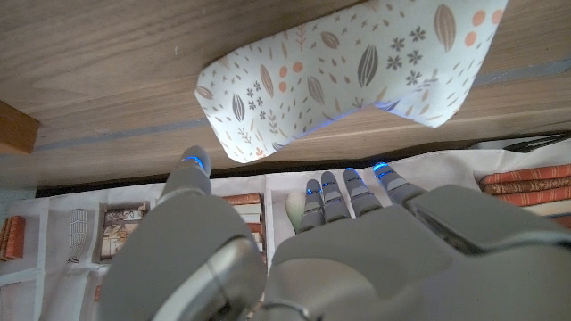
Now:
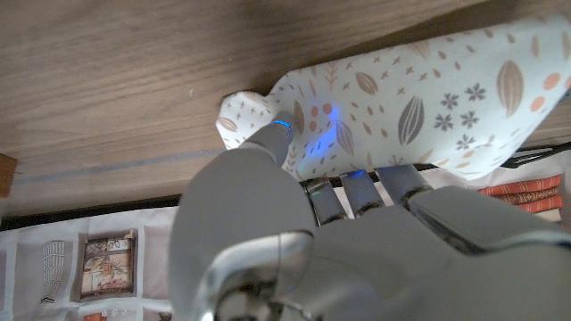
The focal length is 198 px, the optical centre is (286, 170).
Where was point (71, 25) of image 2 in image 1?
out of view
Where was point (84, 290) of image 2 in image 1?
[103, 253]
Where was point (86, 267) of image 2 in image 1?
[105, 234]
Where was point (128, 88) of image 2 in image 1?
[119, 44]
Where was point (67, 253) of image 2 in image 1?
[89, 220]
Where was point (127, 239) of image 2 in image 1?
[140, 210]
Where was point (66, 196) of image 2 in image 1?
[87, 166]
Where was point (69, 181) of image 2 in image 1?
[86, 149]
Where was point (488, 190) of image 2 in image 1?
[496, 176]
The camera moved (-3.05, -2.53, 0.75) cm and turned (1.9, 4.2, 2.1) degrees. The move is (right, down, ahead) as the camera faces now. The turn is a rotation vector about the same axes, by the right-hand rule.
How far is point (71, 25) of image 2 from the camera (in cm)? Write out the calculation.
Same point in image 1: out of view, so can't triangulate
Depth ≈ 8.8 cm
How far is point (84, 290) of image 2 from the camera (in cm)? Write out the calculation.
Same point in image 1: (103, 253)
Lens distortion: small, but non-square pixels can throw off triangulation
Depth ≈ 45.9 cm
